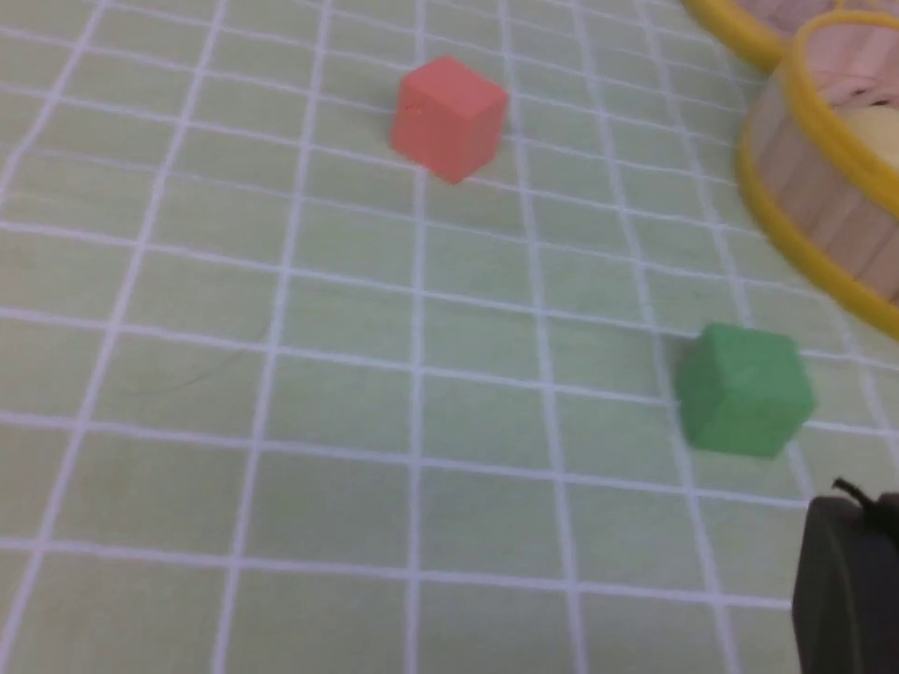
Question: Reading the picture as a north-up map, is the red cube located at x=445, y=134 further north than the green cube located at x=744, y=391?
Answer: yes

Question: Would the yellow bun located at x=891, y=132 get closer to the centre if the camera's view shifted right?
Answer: yes

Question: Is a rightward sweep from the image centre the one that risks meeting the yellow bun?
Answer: yes

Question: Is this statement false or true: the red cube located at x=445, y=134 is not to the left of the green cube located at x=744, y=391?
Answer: false

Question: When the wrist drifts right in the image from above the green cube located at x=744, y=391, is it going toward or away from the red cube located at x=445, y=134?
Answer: away from

